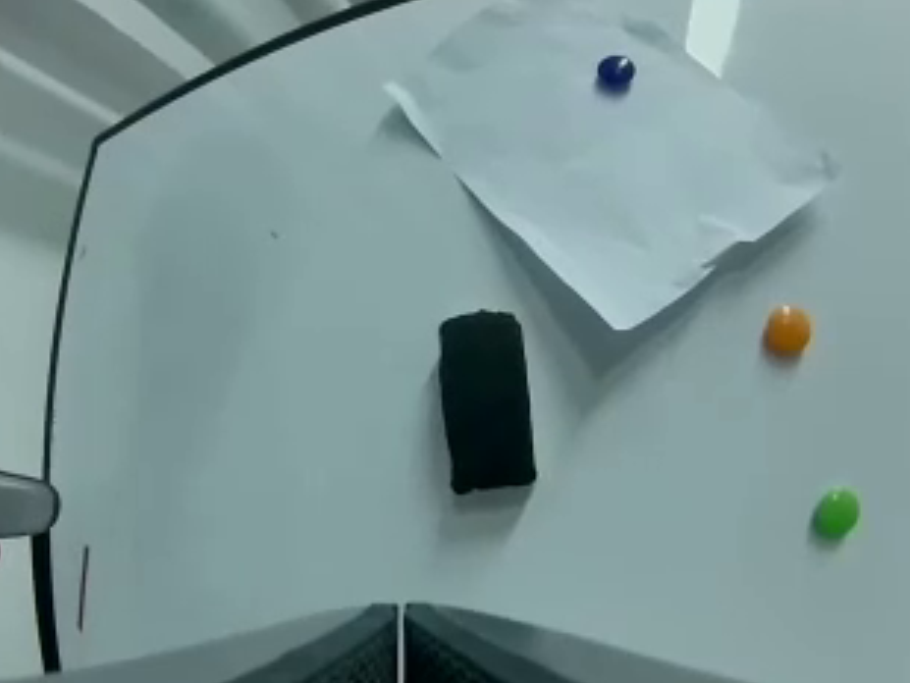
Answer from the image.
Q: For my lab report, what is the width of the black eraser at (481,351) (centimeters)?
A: 5.5
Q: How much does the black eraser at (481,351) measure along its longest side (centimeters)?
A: 10.8
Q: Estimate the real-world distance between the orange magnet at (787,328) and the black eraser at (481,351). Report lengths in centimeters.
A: 19.6
